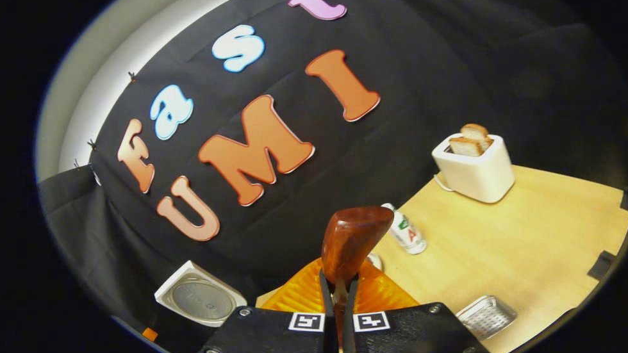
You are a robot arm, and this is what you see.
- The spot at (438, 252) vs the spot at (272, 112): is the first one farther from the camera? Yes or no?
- no
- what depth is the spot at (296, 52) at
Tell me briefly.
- Looks like 63.9 cm.
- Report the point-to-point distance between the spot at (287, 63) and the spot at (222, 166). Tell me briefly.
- Roughly 50.5 cm in a straight line.
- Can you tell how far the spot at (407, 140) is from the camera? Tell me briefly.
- About 72.7 cm.
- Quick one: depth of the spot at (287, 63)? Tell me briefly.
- About 65.1 cm from the camera.
